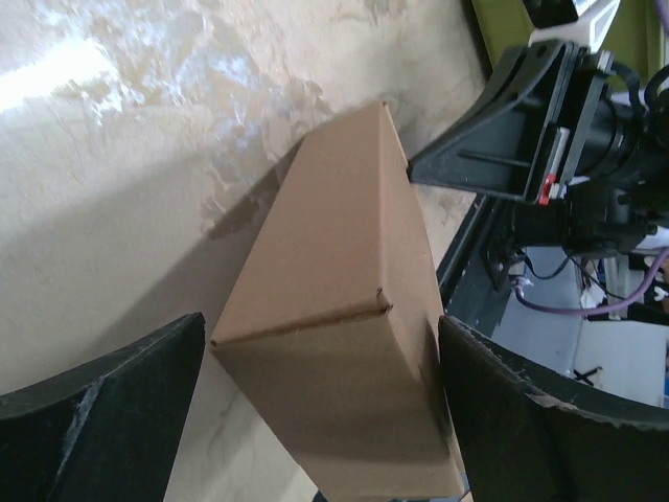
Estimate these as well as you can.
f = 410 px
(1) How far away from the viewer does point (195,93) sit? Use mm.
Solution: 195 millimetres.
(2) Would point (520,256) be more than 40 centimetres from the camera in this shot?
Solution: Yes.
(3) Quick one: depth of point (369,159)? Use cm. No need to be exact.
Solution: 17 centimetres.
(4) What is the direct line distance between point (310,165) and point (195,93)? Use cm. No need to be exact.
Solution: 7 centimetres.
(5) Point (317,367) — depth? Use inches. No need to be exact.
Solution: 4 inches.
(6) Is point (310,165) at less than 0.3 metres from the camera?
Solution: Yes.
